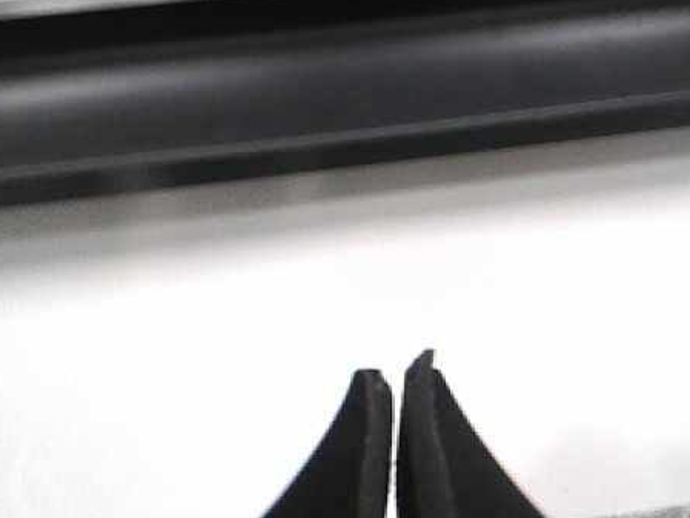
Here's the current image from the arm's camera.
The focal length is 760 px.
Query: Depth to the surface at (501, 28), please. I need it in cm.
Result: 50.8
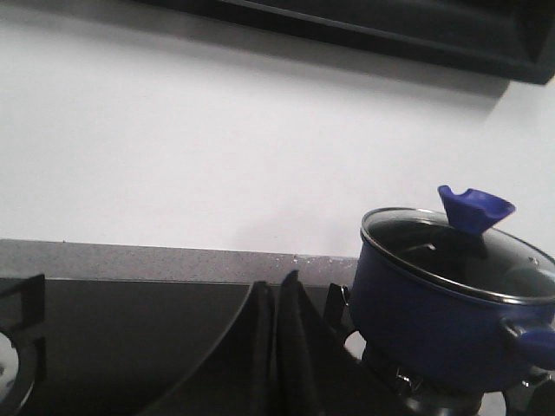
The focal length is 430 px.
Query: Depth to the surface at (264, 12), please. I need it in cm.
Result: 45.4
